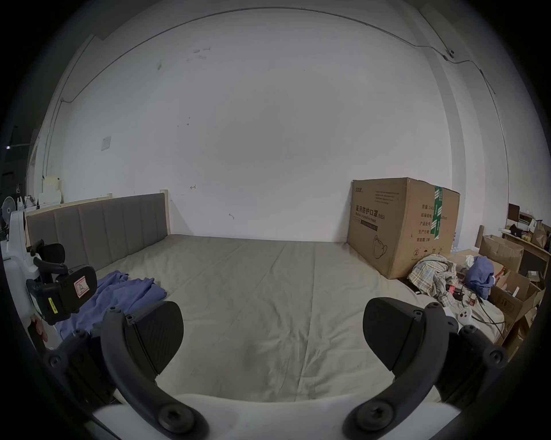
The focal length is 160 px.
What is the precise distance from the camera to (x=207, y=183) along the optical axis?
1.18 metres

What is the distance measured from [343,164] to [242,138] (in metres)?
0.78

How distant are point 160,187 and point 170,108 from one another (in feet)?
2.43

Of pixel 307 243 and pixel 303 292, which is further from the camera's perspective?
pixel 307 243

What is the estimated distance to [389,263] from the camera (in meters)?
0.67

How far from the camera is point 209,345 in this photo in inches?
12.44

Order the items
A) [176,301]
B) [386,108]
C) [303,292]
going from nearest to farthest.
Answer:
[176,301]
[303,292]
[386,108]

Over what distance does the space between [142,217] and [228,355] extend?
3.424 feet

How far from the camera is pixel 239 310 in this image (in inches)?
18.42

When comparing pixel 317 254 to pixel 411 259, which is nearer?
pixel 411 259

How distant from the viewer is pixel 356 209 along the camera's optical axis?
108.9 cm

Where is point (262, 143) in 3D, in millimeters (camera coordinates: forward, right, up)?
(1106, -93, 567)

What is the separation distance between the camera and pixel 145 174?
3.827ft

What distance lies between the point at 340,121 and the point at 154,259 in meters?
1.56

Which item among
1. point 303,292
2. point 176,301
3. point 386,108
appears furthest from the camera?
point 386,108

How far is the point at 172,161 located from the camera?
1145 mm

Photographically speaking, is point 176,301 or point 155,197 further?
point 155,197

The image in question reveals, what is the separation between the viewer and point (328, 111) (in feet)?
3.37

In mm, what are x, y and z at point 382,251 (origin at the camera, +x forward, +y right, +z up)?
(735, 569, -165)

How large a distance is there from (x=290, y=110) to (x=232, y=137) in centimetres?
48.4

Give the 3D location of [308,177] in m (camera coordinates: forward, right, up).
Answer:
(1.151, 0.244, 0.313)

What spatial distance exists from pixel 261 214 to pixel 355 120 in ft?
3.48

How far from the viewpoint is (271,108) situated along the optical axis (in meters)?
1.04
